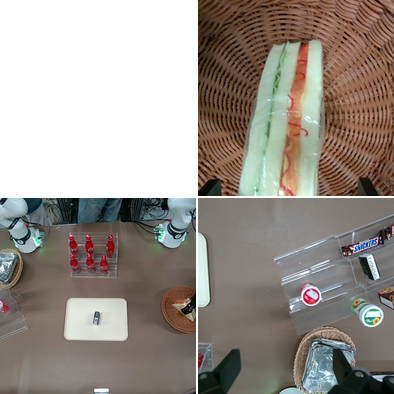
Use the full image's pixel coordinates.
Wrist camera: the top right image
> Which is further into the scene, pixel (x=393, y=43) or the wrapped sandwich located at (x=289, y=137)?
pixel (x=393, y=43)
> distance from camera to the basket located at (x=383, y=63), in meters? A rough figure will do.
0.23
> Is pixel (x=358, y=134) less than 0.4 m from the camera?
Yes.
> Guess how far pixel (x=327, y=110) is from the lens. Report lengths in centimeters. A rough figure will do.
24
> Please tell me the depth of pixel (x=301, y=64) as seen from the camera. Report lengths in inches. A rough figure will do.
8
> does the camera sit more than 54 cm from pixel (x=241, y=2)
No.
